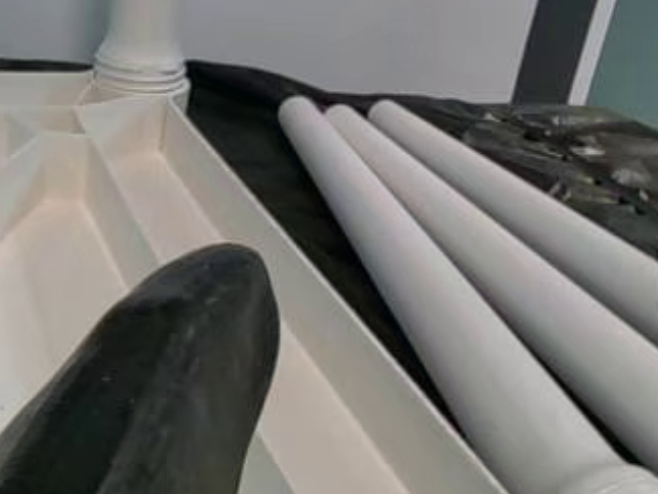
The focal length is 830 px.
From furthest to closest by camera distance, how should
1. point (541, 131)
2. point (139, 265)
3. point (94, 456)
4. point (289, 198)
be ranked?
point (541, 131), point (289, 198), point (139, 265), point (94, 456)

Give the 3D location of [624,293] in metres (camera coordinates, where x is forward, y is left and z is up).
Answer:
(0.356, -0.131, -0.021)

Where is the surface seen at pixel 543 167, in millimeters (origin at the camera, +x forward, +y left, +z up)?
(555, -149, 54)

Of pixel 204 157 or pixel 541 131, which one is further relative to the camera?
pixel 541 131

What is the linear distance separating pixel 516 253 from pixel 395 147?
0.138 m

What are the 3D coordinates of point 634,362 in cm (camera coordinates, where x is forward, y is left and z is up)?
(29.2, -11.0, -4.2)

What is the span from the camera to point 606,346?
0.303 m

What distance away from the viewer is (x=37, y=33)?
59.8 centimetres

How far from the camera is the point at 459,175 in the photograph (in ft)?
1.533

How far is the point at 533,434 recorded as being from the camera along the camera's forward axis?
254mm

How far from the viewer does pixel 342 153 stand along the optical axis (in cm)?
46.2

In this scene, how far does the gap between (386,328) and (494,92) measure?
20.32 inches

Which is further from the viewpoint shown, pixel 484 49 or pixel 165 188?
pixel 484 49

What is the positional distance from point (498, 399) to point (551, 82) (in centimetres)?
61.0

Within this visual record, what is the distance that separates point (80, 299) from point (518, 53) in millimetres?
600

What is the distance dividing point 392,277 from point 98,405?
0.949ft

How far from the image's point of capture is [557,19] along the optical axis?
78.4 centimetres

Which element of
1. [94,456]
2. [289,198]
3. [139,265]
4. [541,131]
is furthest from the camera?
[541,131]

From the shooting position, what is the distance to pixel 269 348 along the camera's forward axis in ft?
0.342

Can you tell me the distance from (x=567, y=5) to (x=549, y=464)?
640mm

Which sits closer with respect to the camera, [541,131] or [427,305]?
[427,305]

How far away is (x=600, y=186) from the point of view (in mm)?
538

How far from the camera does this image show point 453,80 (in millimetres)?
782
